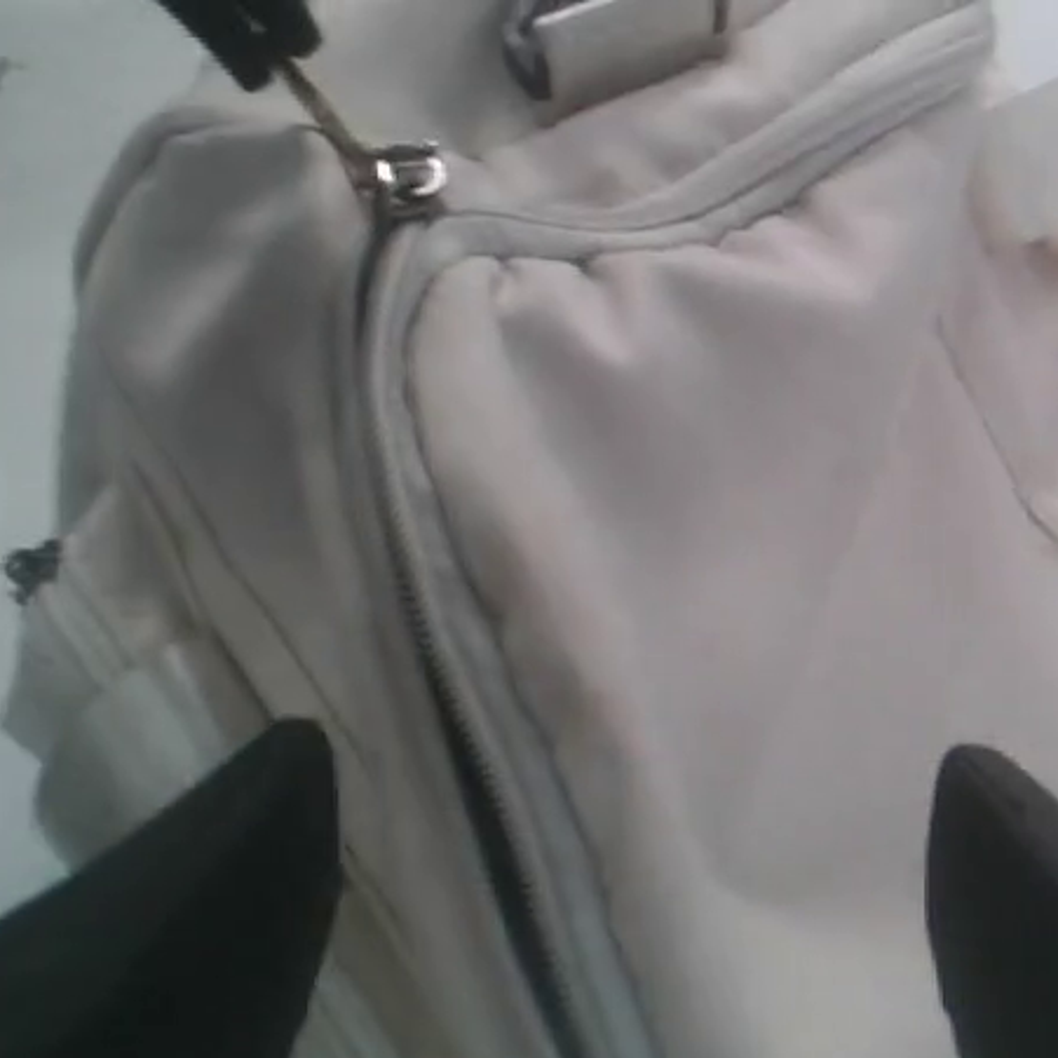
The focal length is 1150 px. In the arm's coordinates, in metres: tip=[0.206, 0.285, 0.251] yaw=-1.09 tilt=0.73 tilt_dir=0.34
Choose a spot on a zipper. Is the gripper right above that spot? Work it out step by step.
Zipper: pixel (460, 751)
Spot straight below the gripper: (584, 860)
Error right in the image: about -0.018 m
Error up in the image: about 0.015 m
Image right, in the arm's axes = (cos(yaw), sin(yaw)) = (cos(-1.09), sin(-1.09)) = (0.462, -0.887)
Image up, in the arm's axes = (-sin(yaw), cos(yaw)) = (0.887, 0.462)
Move = error right * image right + error up * image up = -0.018 * (0.462, -0.887) + 0.015 * (0.887, 0.462) = (0.005, 0.023) m
Goal = tip + move = (0.206, 0.285) + (0.005, 0.023) = (0.211, 0.308) m
Distance to move = sqrt(0.005^2 + 0.023^2) = 0.024 m
Lined up (within 0.02 m)? 0.024 >= 0.02, so no
